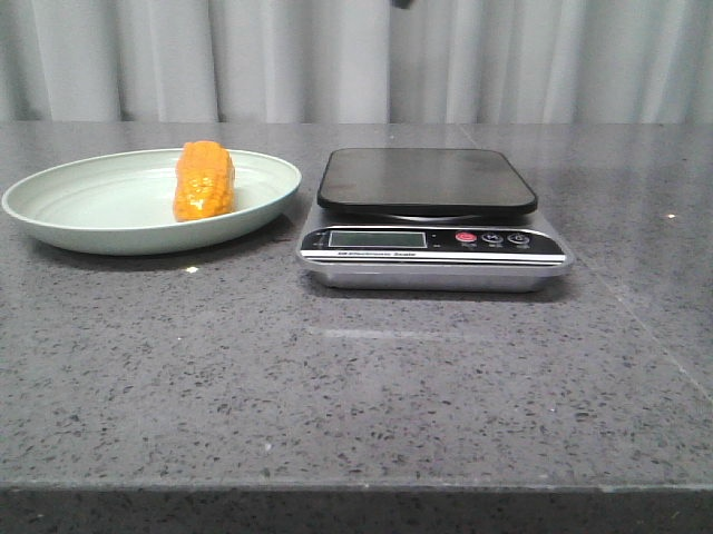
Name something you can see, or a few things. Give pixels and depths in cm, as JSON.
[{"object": "white pleated curtain", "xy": [62, 61], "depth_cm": 73.1}]
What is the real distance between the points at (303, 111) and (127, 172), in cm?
37.8
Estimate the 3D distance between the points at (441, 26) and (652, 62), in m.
0.293
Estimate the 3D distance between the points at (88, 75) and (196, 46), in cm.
15.4
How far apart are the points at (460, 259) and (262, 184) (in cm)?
22.7
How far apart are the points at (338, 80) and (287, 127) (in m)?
0.098
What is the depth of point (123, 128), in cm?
78.9
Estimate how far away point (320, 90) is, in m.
0.819
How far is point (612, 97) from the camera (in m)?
0.812
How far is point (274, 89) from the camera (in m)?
0.746
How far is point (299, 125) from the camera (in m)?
0.772
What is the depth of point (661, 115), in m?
0.755
